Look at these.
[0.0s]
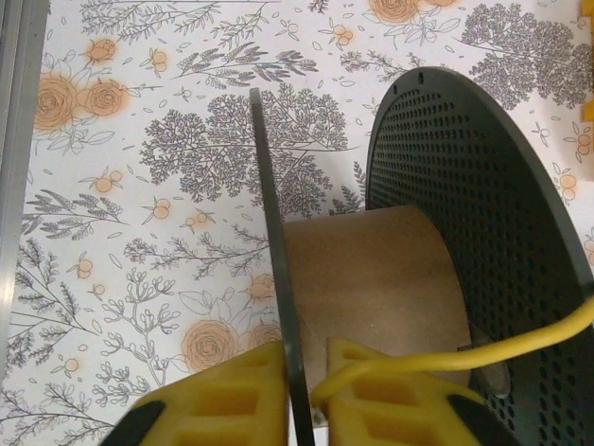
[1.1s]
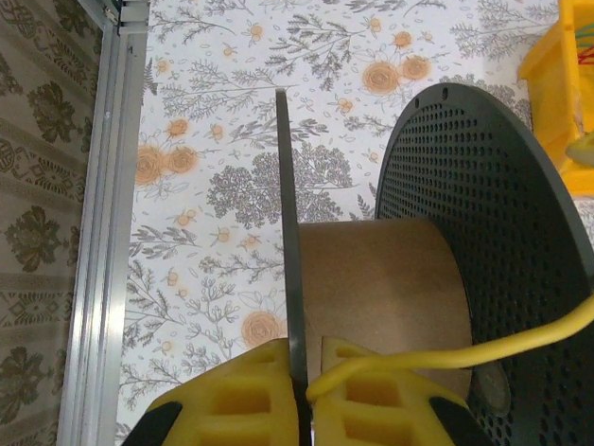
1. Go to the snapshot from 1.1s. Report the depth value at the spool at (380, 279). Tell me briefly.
About 130 millimetres.
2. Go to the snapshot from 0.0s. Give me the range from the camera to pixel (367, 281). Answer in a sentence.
That's 132 millimetres.
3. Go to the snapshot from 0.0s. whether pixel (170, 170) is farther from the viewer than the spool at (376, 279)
yep
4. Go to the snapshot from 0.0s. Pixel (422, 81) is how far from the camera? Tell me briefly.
146 millimetres from the camera.
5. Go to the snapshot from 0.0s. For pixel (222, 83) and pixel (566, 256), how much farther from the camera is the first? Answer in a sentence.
Pixel (222, 83) is farther by 200 millimetres.
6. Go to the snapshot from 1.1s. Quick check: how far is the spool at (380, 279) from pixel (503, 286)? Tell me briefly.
39 millimetres or so.
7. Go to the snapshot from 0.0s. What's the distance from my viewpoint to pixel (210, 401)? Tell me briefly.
Close to 71 millimetres.
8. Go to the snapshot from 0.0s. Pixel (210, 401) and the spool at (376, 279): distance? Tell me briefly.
roughly 78 millimetres
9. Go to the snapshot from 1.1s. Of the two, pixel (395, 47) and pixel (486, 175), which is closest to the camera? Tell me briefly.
Pixel (486, 175), it seems.
